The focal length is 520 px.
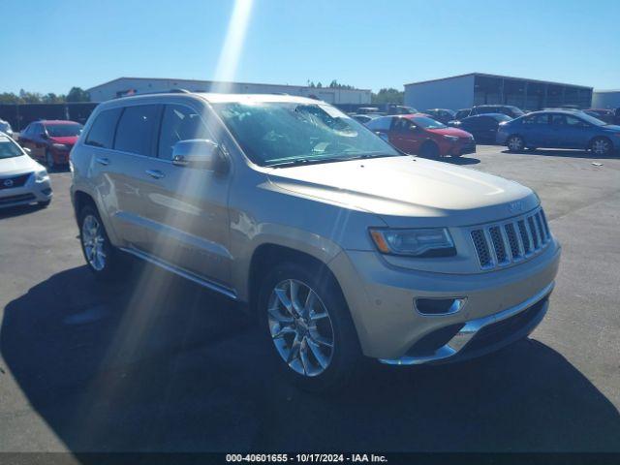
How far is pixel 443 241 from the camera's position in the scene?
2.89 m

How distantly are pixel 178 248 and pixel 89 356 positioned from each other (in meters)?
1.06

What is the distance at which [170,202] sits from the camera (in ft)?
13.9

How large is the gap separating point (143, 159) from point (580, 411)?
387 centimetres

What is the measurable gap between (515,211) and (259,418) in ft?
6.68

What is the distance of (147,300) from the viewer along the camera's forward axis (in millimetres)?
5141

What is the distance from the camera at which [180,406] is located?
10.8ft

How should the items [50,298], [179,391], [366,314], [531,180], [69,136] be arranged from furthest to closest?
[69,136] > [531,180] > [50,298] > [179,391] > [366,314]

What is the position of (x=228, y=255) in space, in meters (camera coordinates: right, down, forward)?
(-0.59, 0.17, 3.77)

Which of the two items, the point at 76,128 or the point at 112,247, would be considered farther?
the point at 76,128

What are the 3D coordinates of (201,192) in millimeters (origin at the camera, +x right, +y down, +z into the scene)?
(-828, -306, 3949)

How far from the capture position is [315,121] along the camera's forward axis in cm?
457

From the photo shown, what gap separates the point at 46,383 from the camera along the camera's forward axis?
11.8ft

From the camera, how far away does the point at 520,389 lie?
339 cm

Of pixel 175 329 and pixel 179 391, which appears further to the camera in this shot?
pixel 175 329

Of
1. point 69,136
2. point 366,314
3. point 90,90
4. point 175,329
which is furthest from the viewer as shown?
point 90,90

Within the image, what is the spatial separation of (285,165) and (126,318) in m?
2.17

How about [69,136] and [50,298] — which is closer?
[50,298]

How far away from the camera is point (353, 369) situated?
3.09 metres

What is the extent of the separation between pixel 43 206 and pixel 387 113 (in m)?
24.7

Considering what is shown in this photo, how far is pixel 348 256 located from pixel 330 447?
1.06 metres

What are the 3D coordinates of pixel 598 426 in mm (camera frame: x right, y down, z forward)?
(1652, 1113, 2979)

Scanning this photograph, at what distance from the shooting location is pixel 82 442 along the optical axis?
9.71ft
